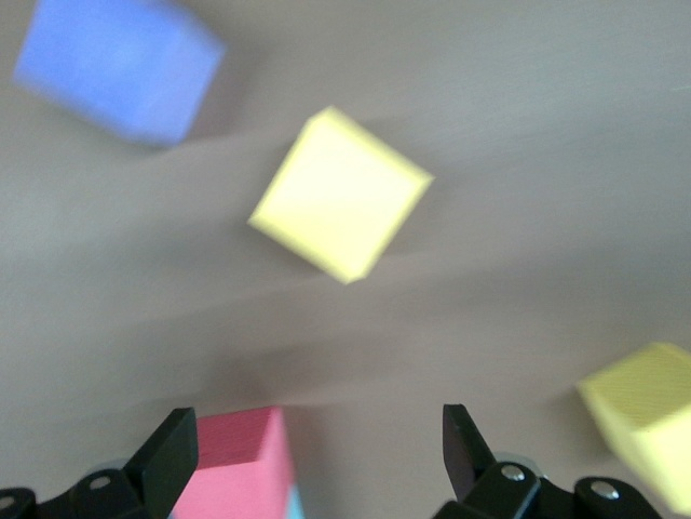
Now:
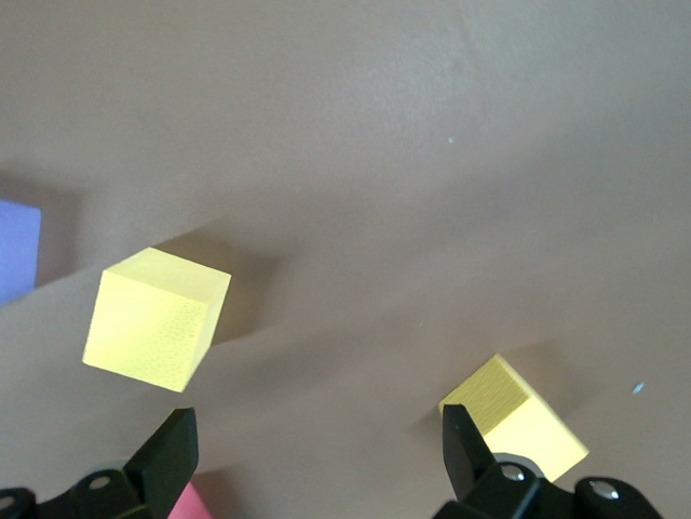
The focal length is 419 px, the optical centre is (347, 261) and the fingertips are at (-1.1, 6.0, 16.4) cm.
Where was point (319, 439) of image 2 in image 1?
[439, 394]
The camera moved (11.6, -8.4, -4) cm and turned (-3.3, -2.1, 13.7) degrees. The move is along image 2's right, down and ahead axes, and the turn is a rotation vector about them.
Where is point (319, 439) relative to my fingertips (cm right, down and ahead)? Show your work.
Match in image 1: (439, 394)
Lens distortion: small
With the camera's turn undone = (439, 394) rotated by (3.3, 2.1, -13.7) degrees = (480, 342)
Disparity in x = 480 − 319 = 161 px
Pixels from centre = 480 − 347 = 133 px
Depth = (focal length × move right − pixels from centre × move ahead) ÷ disparity = (419 × 11.6 − 133 × (-4)) ÷ 161 = (4860.4 − (-532)) ÷ 161 = 5392.4 ÷ 161 = 33.5 cm
Right of the camera = (x − centre x) × depth ÷ focal length = (319 − 347) × 33.5 ÷ 419 = -2.2 cm
Down from the camera = (y − centre y) × depth ÷ focal length = (439 − 261) × 33.5 ÷ 419 = 14.2 cm
Offset = (right, down, depth) − fingertips = (-2.2, 14.2, 33.5) − (-1.1, 6.0, 16.4) = (-1.1, 8.2, 17.1) cm
Would the fingertips close on that exact spot? no
